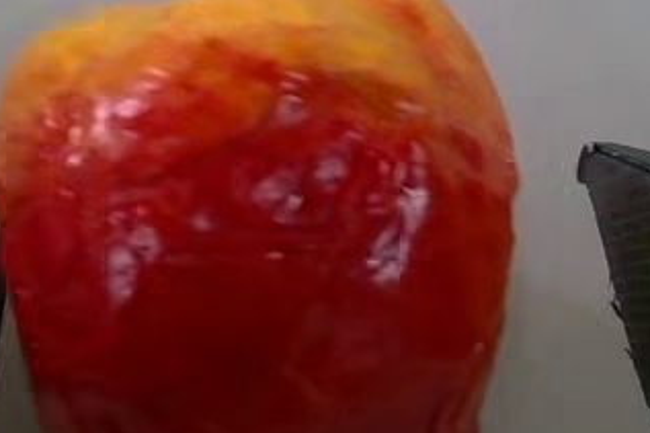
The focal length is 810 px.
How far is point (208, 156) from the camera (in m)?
0.064
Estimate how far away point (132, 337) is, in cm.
6.3
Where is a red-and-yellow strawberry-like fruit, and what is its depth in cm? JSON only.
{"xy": [257, 276], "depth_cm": 6.3}
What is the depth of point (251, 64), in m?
0.069
